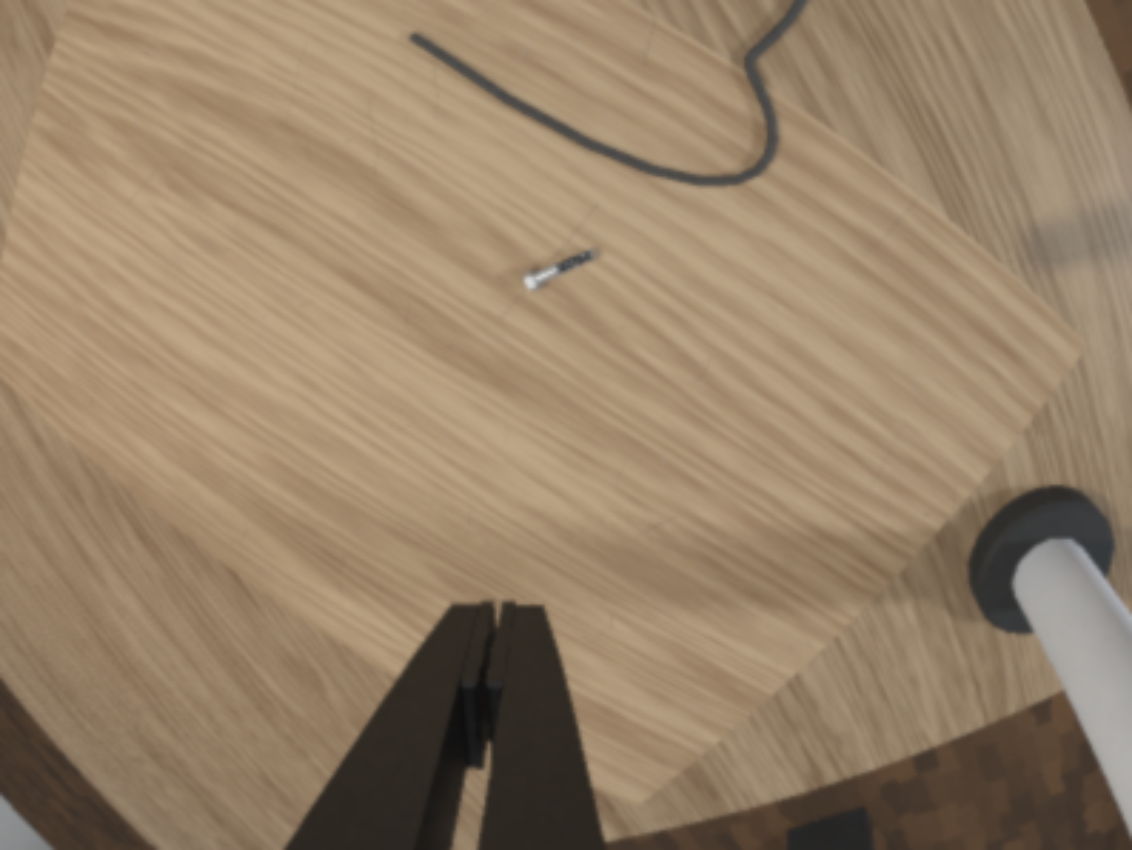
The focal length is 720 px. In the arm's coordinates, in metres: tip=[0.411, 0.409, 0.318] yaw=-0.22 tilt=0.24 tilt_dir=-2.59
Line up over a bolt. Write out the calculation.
Bolt: pixel (557, 269)
Where the gripper would land: (645, 274)
Offset right in the picture ≈ -0.040 m
Offset up in the picture ≈ 0.002 m
Picture right, in the arm's axes = (cos(yaw), sin(yaw)) = (cos(-0.22), sin(-0.22)) = (0.976, -0.218)
Picture up, in the arm's axes = (-sin(yaw), cos(yaw)) = (0.218, 0.976)
Move = offset right × picture right + offset up × picture up = -0.040 × (0.976, -0.218) + 0.002 × (0.218, 0.976) = (-0.039, 0.011) m
New position = tip + move = (0.411, 0.409) + (-0.039, 0.011) = (0.372, 0.420) m
Distance to move = √((-0.039)² + 0.011²) = 0.041 m
Lined up before the move (within 0.02 m)? 0.041 ≥ 0.02, so no
